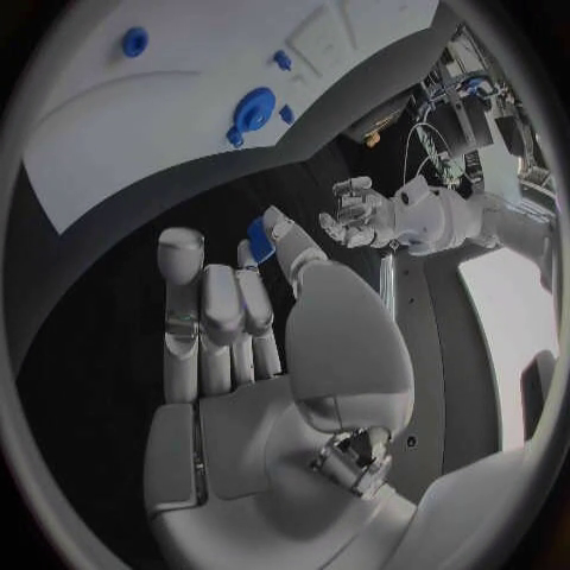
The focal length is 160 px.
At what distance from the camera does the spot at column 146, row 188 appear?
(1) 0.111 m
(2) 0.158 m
2

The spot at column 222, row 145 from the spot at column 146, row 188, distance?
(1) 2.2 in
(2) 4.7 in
2

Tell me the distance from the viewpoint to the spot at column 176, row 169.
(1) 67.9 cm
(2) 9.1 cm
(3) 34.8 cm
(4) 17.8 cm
4

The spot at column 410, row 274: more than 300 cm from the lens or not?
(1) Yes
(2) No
2

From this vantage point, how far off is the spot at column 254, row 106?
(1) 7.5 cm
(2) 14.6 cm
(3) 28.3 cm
2

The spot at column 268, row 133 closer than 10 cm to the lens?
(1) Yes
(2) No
2

